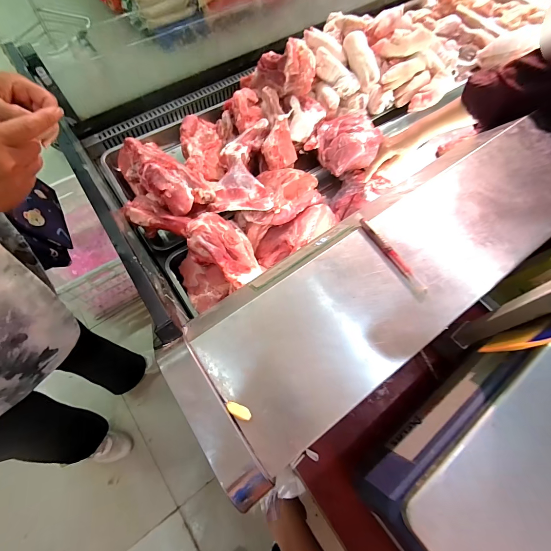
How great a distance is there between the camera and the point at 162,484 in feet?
3.663

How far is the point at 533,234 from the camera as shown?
17.41 inches

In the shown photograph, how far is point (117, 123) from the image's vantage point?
0.906 meters

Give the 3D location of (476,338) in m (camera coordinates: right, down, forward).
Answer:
(0.301, 0.094, 0.443)

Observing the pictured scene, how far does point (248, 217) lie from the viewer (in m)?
0.713

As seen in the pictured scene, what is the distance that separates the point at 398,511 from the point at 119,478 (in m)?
1.203

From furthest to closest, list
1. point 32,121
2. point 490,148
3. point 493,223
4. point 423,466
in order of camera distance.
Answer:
point 490,148 > point 493,223 > point 423,466 > point 32,121

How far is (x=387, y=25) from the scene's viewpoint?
940 millimetres

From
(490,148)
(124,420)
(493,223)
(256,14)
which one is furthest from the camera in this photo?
(124,420)

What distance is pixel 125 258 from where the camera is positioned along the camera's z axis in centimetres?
41.2

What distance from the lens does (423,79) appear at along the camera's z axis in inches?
37.91

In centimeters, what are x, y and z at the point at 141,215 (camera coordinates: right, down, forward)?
(-29.3, -13.2, 64.6)

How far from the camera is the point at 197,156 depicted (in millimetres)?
790

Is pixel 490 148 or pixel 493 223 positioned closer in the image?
pixel 493 223

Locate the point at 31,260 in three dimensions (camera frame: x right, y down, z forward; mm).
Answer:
(-436, -27, 527)

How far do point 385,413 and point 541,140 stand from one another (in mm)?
559

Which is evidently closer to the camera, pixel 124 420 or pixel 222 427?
pixel 222 427

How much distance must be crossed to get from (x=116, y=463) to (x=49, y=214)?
1.006 m

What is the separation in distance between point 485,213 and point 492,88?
0.301m

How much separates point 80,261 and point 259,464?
135.8 cm

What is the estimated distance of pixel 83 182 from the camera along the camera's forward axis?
481 mm

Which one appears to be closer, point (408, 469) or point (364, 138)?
point (408, 469)

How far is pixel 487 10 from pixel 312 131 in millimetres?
1176
